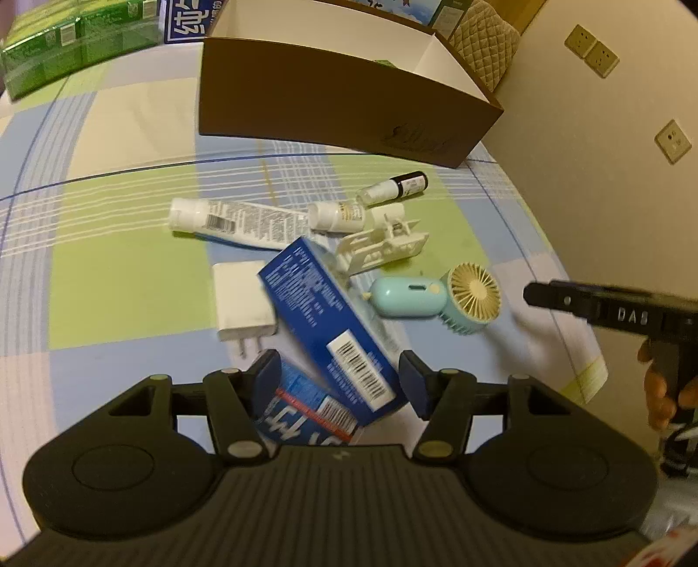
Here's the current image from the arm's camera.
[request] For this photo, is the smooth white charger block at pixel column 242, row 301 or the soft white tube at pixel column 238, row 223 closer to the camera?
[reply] the smooth white charger block
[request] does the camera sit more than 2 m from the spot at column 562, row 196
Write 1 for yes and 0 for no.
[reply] 0
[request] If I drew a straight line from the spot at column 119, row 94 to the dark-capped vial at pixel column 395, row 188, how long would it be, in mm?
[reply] about 378 mm
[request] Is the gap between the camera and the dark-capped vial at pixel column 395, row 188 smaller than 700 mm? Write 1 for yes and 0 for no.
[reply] 1
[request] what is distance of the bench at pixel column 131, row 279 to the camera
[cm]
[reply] about 22.2 cm
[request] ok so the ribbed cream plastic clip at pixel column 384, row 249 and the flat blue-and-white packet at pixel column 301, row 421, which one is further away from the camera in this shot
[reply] the ribbed cream plastic clip
